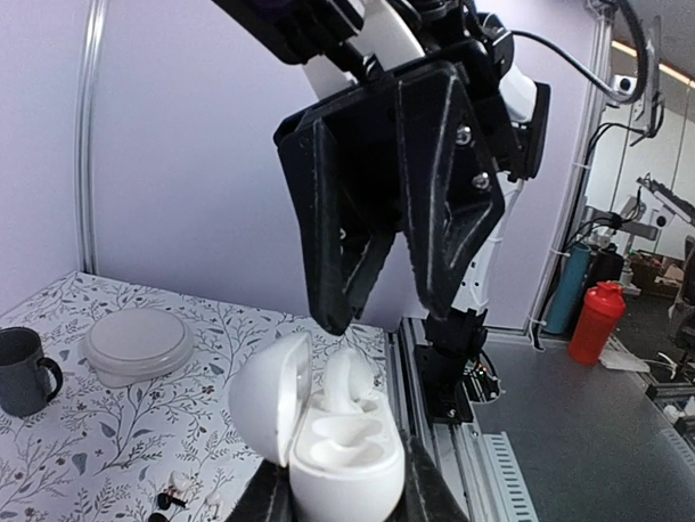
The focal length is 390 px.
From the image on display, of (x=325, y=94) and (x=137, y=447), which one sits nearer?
(x=325, y=94)

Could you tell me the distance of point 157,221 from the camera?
0.75 m

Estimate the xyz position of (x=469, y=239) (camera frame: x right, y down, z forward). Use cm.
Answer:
(4.3, -0.7, 13.1)

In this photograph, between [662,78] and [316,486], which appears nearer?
[316,486]

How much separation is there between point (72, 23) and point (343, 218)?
2.684ft

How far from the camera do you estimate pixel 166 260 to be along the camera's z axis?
0.78 metres

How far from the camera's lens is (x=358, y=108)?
13.9 centimetres

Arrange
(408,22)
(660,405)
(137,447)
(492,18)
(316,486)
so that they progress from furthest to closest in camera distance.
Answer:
(660,405) → (137,447) → (492,18) → (408,22) → (316,486)

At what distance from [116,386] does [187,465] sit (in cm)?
17.3

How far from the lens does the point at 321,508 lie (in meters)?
0.06

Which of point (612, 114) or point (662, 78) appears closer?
point (662, 78)

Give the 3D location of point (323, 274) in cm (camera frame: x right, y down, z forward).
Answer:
(-0.7, 0.4, 11.8)

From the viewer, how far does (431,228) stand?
0.345 feet

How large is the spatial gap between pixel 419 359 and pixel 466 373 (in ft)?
0.28

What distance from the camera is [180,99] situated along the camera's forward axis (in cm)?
66.6

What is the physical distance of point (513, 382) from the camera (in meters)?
0.62

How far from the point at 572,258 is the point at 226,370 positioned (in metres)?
0.70

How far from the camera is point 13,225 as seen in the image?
532 mm

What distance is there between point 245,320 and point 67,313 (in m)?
0.35

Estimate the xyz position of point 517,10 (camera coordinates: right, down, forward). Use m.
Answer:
(0.321, -0.468, 0.576)

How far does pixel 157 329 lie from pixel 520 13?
0.85 m

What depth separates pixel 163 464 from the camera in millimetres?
362

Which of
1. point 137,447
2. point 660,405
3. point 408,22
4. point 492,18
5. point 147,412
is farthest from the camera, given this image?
point 660,405
